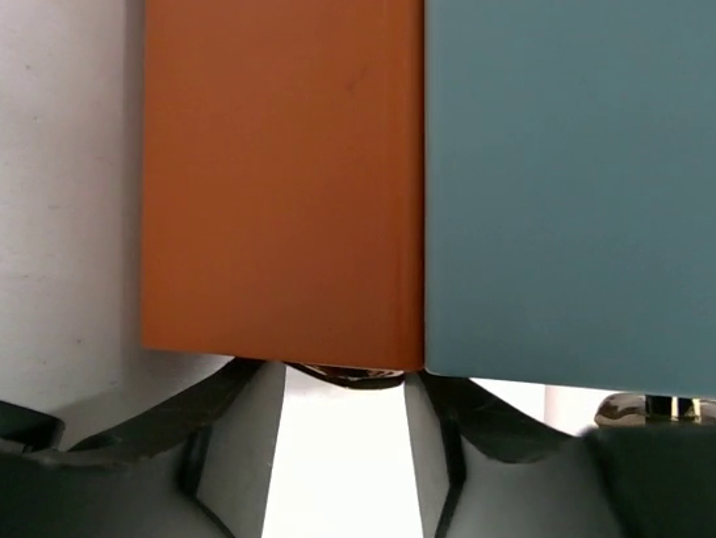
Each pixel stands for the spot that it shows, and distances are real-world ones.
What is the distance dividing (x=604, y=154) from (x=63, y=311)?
10.7 cm

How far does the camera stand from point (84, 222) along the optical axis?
11.4 cm

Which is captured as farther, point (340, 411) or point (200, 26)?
point (340, 411)

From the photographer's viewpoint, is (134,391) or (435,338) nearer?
(435,338)

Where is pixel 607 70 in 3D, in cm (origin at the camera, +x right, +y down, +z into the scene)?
(3.3, -2.6, 6.8)

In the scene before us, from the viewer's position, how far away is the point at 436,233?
8.0 cm

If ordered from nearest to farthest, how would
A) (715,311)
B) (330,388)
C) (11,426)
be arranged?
(715,311) → (11,426) → (330,388)

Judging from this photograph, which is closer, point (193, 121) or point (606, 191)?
point (606, 191)

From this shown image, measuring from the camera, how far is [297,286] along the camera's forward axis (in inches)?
3.68

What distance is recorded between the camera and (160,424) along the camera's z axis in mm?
81

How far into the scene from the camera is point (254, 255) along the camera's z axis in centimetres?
9.9

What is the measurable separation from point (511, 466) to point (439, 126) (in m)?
0.054

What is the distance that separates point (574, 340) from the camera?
0.069 metres

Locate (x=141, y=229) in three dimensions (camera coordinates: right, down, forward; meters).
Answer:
(-0.053, -0.010, 0.125)

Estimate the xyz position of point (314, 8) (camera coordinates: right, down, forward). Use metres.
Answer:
(-0.008, -0.047, 0.093)

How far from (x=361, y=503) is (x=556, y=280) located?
0.566 feet

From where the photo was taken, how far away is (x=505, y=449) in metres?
0.066

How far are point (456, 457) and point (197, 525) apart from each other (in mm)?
37

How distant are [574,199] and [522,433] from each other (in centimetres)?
3.4

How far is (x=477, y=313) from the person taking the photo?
76mm

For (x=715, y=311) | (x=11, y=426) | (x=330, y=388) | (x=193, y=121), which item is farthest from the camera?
(x=330, y=388)

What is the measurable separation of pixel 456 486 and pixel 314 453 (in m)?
0.131

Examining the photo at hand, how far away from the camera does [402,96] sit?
83mm
